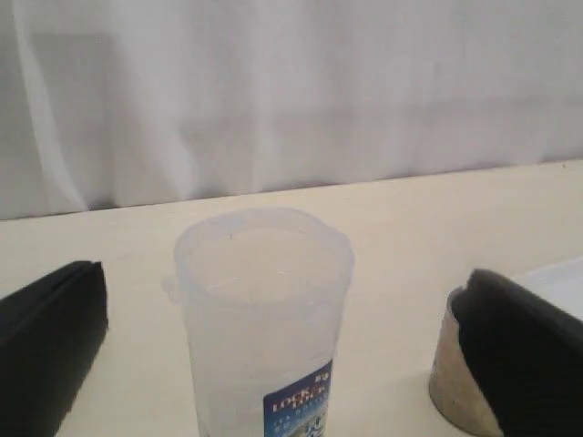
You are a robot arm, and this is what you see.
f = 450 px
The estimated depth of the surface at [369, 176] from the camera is 69 cm.
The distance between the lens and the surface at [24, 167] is 53 cm.
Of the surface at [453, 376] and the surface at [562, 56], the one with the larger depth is the surface at [562, 56].
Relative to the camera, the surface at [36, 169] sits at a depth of 53 cm.
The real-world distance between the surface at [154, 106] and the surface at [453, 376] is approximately 43 cm.
